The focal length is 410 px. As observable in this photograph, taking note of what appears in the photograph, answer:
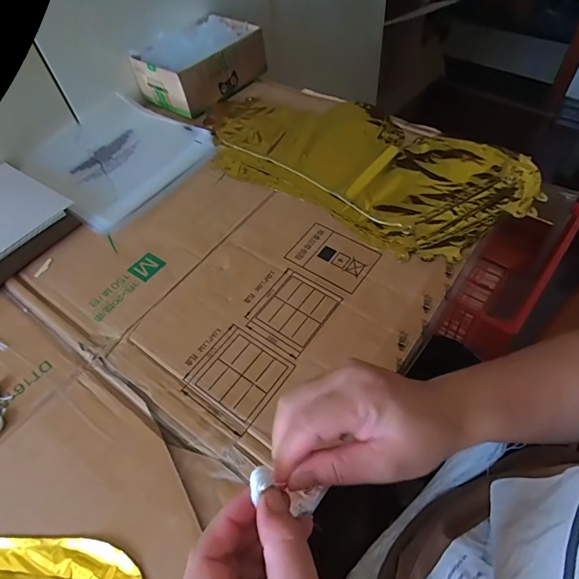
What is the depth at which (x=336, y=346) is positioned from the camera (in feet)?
1.298

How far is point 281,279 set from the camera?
1.468ft

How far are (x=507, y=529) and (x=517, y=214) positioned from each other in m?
0.349

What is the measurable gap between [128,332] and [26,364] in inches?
4.20

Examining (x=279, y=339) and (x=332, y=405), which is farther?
(x=279, y=339)

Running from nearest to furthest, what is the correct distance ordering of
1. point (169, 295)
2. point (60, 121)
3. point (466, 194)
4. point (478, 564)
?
point (478, 564) → point (169, 295) → point (466, 194) → point (60, 121)

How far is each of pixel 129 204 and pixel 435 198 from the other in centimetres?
39.8

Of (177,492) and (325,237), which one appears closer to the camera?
(177,492)

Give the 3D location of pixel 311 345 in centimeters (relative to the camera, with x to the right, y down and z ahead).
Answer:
(2.1, 5.5, 39.9)

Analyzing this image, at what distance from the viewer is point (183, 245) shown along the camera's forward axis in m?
0.486

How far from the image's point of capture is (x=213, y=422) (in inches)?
14.22

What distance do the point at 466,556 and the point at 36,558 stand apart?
339 mm

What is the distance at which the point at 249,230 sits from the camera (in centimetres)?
48.9

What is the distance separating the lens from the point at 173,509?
321 millimetres

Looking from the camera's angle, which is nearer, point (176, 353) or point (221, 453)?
point (221, 453)

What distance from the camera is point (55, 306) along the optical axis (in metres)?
0.454

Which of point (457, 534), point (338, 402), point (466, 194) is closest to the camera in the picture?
point (338, 402)

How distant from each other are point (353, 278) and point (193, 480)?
25.0 centimetres

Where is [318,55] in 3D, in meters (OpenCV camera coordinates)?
(0.106, -0.842, 1.458)

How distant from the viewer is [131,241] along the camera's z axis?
1.641 feet

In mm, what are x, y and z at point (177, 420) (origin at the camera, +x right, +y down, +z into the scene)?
(-101, 118, 365)

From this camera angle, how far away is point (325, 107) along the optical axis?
2.163ft

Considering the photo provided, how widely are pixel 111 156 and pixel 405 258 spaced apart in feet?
1.490
